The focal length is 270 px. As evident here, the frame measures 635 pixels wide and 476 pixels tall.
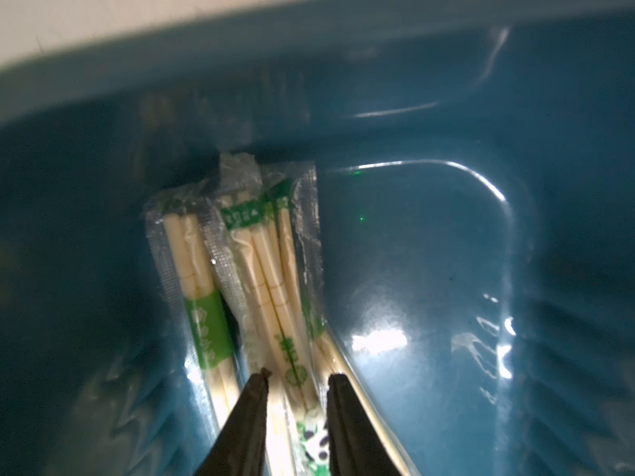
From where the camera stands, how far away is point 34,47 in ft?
0.268

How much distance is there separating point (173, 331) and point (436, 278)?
9.9cm

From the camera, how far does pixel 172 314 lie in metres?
0.093

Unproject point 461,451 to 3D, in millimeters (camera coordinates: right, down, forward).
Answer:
(63, 88, 122)

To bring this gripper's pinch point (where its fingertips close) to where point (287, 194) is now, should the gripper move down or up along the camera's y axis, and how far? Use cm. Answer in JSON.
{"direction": "up", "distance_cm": 6.2}

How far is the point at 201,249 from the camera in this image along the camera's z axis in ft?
0.266

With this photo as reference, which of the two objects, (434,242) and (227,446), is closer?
(227,446)

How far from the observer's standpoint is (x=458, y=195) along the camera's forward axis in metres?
0.093

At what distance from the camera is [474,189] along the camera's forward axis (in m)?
0.092

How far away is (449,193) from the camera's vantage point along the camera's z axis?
0.305ft

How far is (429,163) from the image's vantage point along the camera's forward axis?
0.089 metres

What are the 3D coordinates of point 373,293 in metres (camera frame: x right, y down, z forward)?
(0.021, 0.020, 0.103)

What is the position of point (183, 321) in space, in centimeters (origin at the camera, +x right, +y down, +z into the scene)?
(-4.8, 2.8, 9.2)

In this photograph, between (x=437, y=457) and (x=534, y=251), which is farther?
(x=437, y=457)

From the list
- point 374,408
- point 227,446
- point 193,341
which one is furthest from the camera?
point 374,408

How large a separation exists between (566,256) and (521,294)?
2.1 cm

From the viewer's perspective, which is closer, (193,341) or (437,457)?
(193,341)

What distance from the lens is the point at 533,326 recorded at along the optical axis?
0.104m

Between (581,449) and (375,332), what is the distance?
7.4 centimetres

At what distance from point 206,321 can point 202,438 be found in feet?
0.191

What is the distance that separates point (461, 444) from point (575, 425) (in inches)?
1.68

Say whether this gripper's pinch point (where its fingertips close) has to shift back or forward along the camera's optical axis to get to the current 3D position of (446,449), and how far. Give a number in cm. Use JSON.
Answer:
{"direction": "forward", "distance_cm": 2.6}

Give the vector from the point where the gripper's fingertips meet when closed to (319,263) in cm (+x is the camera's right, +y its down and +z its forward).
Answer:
(0.7, -4.1, 0.2)

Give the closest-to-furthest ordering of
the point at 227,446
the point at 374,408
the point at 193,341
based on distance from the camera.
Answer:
the point at 227,446, the point at 193,341, the point at 374,408

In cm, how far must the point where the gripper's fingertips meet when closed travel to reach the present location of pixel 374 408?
3.9

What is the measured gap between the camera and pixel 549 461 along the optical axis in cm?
10.8
